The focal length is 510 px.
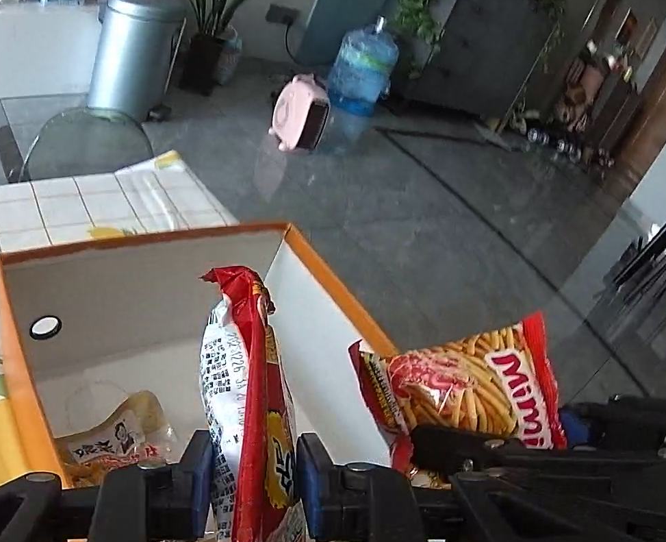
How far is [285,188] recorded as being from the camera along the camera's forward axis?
153.4cm

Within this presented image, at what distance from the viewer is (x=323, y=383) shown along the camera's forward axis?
0.379 m

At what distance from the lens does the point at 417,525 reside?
0.078 metres

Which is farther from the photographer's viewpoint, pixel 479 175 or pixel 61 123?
pixel 479 175

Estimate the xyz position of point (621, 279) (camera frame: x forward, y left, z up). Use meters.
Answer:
(2.230, -1.428, -0.005)

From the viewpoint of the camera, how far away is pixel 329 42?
238.7cm

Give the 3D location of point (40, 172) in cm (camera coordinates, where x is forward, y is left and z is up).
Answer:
(112.7, 72.9, 26.8)

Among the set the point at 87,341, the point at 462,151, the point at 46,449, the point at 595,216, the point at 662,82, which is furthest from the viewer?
the point at 662,82

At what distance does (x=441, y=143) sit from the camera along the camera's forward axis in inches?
102.24

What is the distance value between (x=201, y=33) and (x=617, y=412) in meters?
1.931

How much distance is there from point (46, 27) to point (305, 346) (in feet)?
4.873

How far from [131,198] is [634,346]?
202.3 cm

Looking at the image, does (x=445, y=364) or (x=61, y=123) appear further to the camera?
(x=61, y=123)

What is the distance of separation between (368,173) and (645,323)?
1492 mm

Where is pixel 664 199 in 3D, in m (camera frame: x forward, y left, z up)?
(3.365, -2.615, 0.619)

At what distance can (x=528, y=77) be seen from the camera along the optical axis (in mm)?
3248

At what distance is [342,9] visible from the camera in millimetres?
2282

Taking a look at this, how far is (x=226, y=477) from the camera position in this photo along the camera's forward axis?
0.387ft

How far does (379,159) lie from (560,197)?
4.985 feet

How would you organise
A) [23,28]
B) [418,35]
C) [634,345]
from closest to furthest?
[23,28]
[634,345]
[418,35]

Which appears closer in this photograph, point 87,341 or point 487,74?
point 87,341

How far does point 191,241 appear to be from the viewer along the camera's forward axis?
1.060 feet

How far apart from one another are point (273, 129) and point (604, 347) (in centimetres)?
145.1
